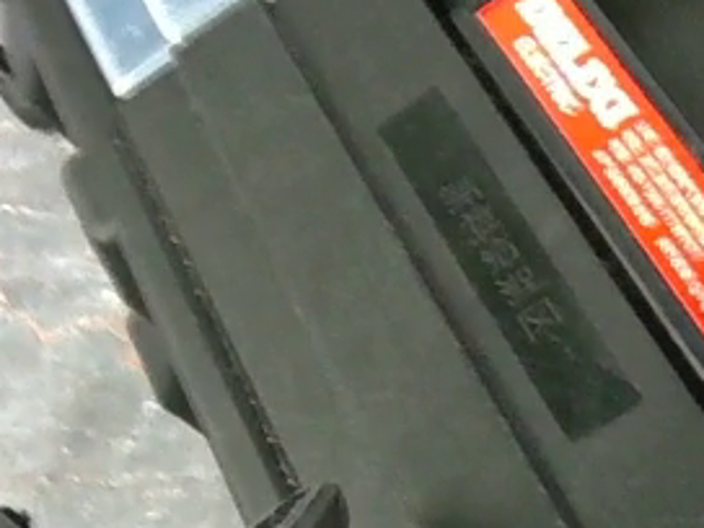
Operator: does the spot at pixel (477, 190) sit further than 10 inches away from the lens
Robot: no
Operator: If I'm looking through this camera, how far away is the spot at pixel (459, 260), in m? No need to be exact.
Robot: 0.18
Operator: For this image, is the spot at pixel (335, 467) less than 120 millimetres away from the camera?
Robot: no
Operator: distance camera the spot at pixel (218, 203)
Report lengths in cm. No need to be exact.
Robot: 20
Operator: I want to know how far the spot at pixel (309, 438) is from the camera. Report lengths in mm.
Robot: 178
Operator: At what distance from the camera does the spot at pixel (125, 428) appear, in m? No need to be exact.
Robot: 0.45
